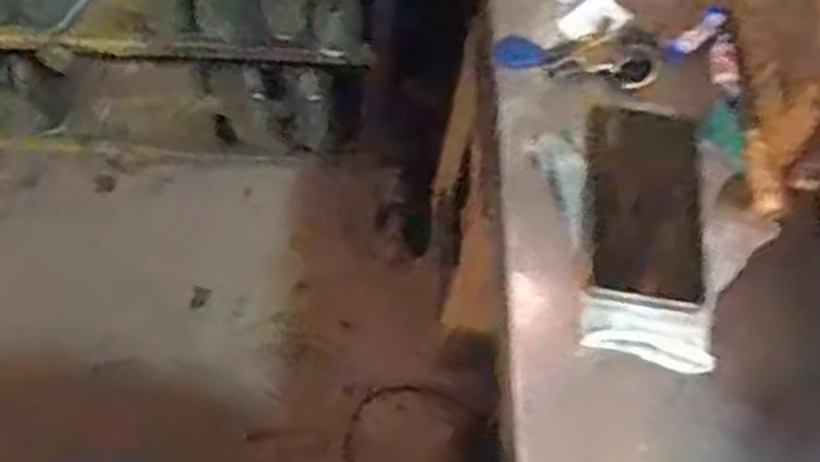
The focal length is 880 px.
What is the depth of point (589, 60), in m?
0.676
